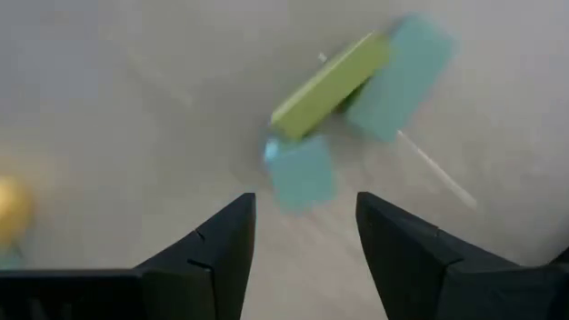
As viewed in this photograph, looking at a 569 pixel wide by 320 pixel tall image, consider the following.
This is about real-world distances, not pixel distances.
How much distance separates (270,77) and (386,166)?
0.304ft

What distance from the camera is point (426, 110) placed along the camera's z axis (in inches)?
7.18

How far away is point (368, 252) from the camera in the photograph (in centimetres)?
9.5

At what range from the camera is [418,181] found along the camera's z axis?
0.642ft

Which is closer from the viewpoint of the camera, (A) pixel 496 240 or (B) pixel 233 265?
(B) pixel 233 265

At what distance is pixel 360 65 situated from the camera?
0.477 ft

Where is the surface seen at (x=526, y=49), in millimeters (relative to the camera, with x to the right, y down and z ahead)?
(146, -67, 176)

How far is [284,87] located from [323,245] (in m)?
0.108

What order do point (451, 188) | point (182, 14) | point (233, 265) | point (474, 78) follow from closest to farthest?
point (233, 265)
point (182, 14)
point (474, 78)
point (451, 188)

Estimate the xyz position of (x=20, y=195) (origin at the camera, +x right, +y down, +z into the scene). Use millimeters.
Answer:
(-149, 20, 166)

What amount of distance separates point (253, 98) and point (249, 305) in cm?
14.7

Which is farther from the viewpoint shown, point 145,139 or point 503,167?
point 503,167

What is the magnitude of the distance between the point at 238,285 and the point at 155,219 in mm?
130

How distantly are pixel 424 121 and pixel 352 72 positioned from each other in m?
0.069

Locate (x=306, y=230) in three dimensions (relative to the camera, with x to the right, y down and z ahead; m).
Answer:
(0.015, 0.047, 0.200)

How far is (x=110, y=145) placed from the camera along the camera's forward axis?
174 mm

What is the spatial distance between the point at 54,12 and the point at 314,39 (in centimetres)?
13.7

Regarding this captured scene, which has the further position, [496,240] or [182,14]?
[496,240]

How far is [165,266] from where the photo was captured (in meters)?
0.057

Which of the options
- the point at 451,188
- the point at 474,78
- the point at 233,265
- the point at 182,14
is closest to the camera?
the point at 233,265

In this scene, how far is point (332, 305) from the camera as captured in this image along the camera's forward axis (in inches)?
8.63

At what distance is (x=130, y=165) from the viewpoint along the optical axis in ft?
0.585

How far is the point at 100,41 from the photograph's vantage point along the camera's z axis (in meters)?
0.157
